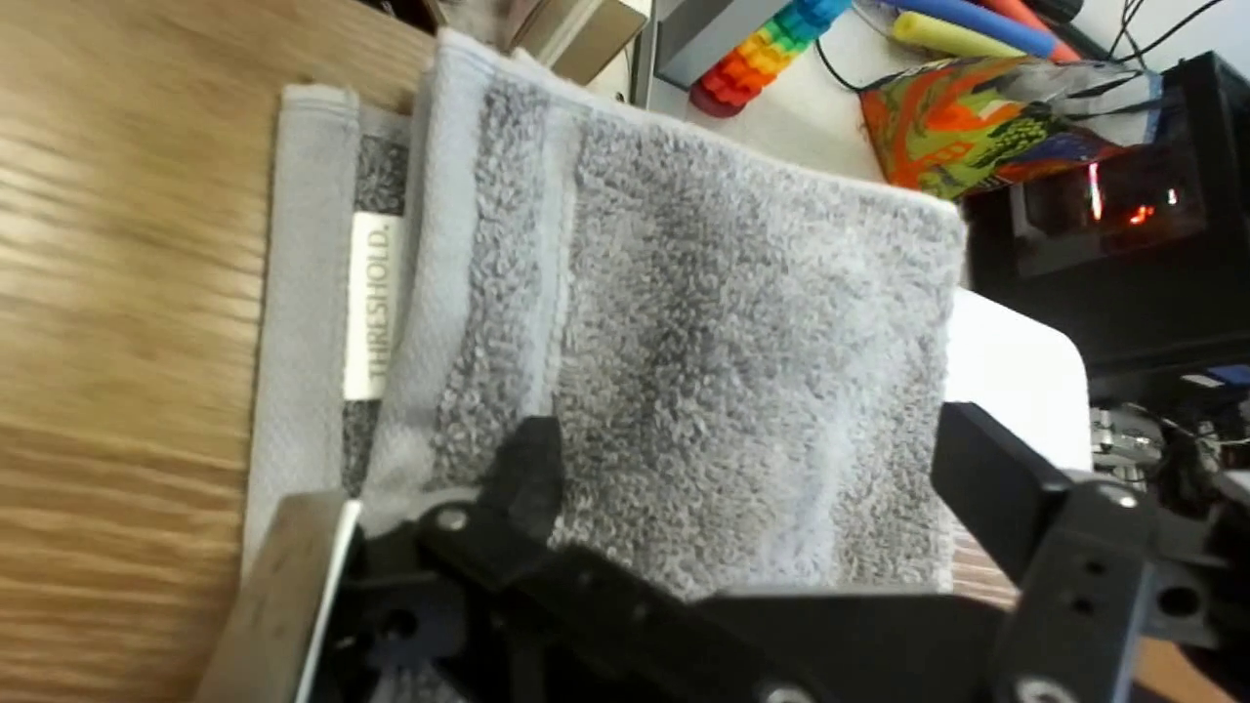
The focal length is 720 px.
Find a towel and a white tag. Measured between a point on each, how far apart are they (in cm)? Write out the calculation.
Towel: at (684, 294), depth ≈ 16.2 cm
White tag: at (379, 235), depth ≈ 15.0 cm
Gap in the image plane ≈ 6.6 cm
Depth gap = 16.2 - 15.0 = 1.2 cm
Distance = √(gap in the image plane² + depth gap²) = √(6.6² + 1.2²) = 6.7 cm
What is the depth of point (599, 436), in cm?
15.5
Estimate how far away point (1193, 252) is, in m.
0.894
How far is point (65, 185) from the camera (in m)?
0.125
